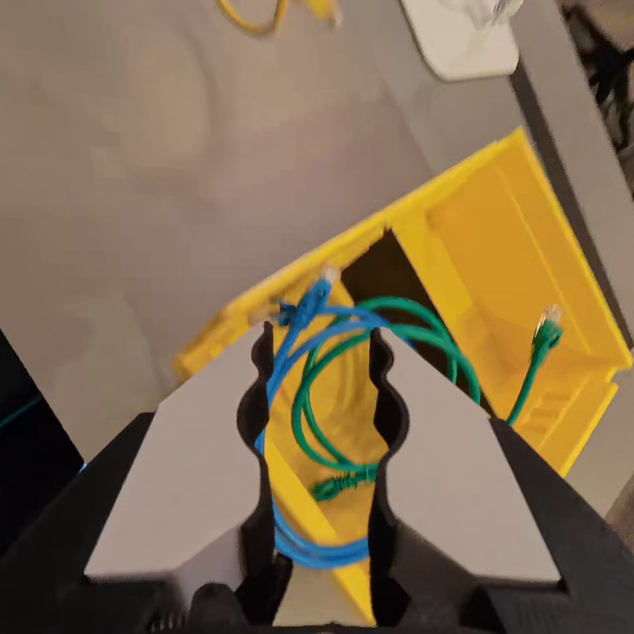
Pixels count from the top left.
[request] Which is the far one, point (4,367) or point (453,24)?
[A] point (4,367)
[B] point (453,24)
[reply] [B] point (453,24)
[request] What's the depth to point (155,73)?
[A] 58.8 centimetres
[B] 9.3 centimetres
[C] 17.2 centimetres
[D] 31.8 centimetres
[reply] [D] 31.8 centimetres
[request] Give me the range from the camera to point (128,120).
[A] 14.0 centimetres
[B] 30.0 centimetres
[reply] [B] 30.0 centimetres
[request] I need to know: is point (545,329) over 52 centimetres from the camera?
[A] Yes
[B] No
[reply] [B] No
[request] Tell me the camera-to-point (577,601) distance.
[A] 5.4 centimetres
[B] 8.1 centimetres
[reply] [A] 5.4 centimetres
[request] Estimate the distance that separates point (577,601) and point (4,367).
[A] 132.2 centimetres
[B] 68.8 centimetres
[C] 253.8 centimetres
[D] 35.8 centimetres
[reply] [D] 35.8 centimetres
